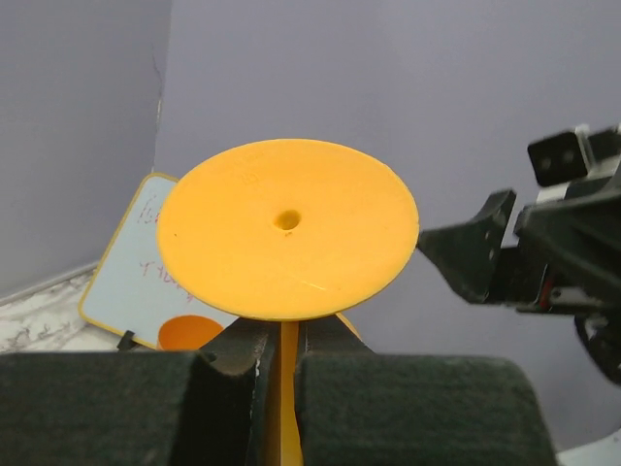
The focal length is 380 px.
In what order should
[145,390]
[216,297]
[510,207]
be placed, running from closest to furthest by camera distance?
[145,390] < [216,297] < [510,207]

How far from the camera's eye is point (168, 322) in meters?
0.466

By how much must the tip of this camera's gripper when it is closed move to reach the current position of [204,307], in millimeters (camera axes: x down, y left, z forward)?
(95, 172, 471)

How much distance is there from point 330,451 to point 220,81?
788mm

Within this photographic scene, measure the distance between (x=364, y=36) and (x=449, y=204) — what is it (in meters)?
0.306

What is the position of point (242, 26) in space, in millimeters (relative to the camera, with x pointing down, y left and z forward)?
(-378, 128, 676)

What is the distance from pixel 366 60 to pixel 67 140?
520 mm

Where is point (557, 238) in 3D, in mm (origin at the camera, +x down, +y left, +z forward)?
(0, -124, 192)

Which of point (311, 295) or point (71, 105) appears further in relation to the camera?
point (71, 105)

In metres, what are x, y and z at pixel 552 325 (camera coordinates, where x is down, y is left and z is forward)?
(0.150, -0.408, 0.644)

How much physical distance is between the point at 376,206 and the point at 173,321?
425mm

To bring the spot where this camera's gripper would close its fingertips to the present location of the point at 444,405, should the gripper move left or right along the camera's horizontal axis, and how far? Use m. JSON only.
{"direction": "right", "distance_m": 0.018}

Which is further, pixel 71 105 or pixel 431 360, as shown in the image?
pixel 71 105

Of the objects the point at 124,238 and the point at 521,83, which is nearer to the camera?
the point at 521,83

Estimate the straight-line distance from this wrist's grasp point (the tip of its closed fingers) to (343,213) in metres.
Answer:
0.049

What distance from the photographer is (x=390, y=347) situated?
30.27 inches

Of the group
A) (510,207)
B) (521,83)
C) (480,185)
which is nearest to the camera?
(510,207)

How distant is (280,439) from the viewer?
3.81 inches

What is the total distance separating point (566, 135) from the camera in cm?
29.2

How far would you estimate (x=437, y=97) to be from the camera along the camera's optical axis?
0.592 meters

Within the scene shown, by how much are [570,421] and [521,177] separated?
463mm

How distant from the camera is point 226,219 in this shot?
0.361ft

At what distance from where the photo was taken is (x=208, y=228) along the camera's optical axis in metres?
0.107

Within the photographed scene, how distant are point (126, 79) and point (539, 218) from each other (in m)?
0.740

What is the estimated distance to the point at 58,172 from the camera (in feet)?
2.130

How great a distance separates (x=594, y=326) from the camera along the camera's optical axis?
28.2 cm

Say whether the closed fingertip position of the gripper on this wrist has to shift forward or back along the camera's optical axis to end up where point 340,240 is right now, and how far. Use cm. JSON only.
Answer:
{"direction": "back", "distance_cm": 4.4}
